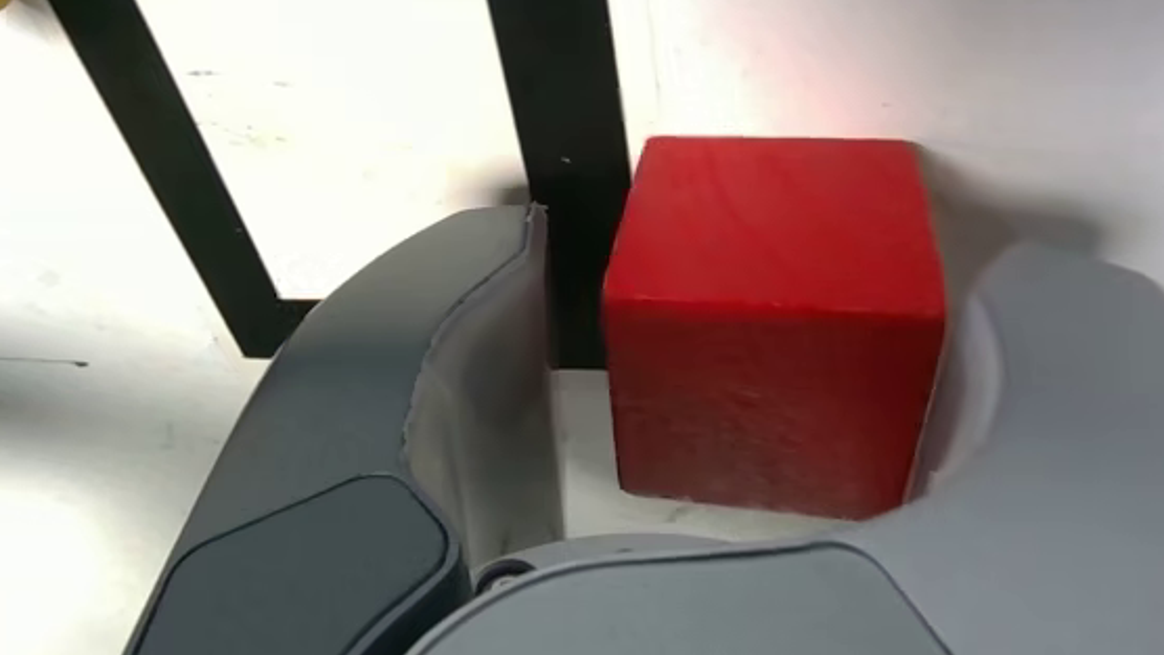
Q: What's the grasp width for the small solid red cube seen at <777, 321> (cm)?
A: approx. 3.9 cm
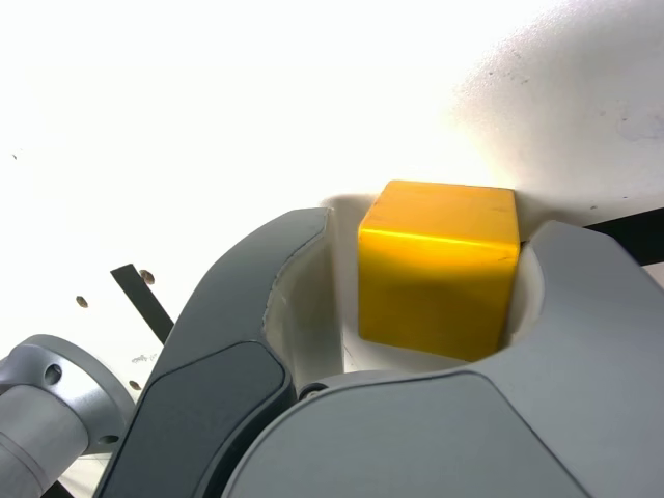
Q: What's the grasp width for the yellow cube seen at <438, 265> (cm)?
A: approx. 3.9 cm
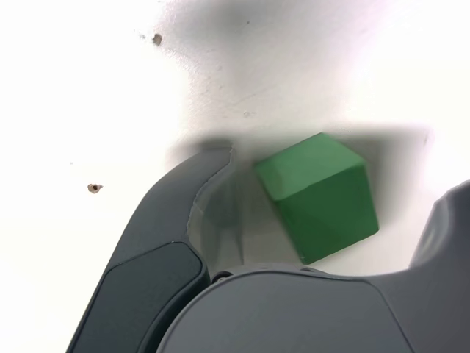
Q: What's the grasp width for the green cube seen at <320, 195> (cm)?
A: approx. 3.9 cm
